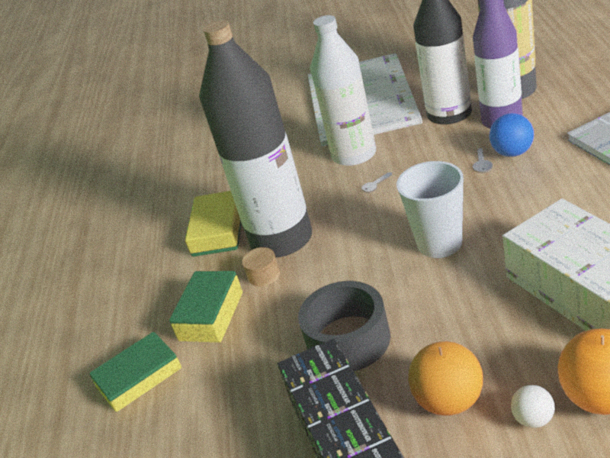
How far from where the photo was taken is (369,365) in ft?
2.954

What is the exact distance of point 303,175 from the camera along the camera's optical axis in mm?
1222

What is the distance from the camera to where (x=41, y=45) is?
6.188 ft

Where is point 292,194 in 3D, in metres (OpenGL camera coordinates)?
(-0.016, 0.044, -1.044)

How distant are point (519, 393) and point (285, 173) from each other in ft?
1.317

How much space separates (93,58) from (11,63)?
0.725 ft

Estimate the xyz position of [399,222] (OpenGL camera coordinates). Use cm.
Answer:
(12.5, 0.9, -108.5)

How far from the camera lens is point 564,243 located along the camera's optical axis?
0.888 m

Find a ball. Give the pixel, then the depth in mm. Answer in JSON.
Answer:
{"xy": [532, 406], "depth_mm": 768}

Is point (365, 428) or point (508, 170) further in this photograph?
point (508, 170)

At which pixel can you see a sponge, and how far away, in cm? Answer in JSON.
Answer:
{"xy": [206, 306], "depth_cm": 98.2}

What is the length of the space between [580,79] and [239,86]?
0.594 metres

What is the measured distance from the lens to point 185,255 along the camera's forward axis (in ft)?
3.719

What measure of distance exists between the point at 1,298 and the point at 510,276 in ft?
2.268

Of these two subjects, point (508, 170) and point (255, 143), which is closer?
point (255, 143)

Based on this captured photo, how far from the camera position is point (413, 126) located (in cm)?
126.2

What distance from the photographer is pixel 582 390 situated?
75.3 centimetres

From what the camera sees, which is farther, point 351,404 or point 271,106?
point 271,106

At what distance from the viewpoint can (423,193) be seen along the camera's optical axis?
1023 mm
